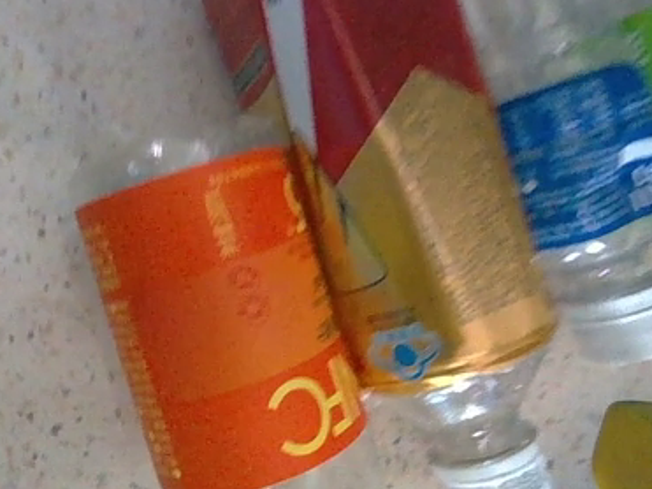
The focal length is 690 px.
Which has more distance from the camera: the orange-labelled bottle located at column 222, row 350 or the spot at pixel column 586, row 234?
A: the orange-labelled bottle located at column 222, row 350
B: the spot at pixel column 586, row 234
B
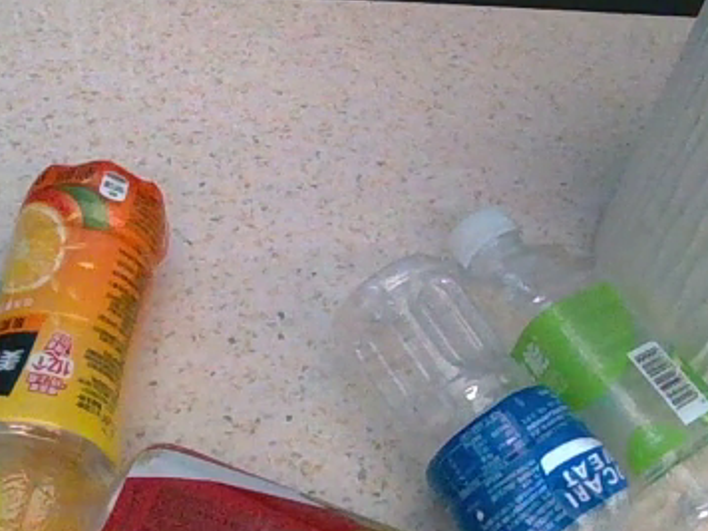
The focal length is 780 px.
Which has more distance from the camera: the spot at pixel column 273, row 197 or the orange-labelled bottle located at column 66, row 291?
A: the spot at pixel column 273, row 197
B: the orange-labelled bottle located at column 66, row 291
A
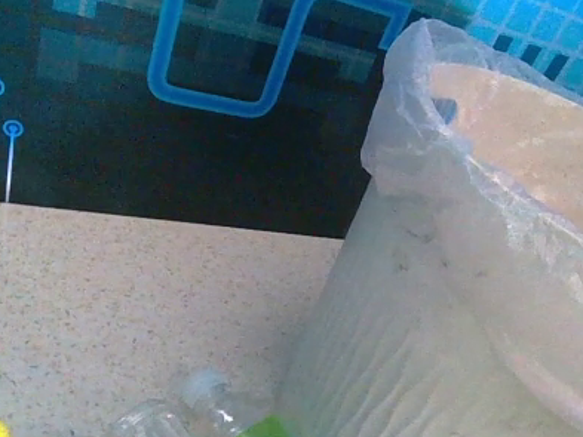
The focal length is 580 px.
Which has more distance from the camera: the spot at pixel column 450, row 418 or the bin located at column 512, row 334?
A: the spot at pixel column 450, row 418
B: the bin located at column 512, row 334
A
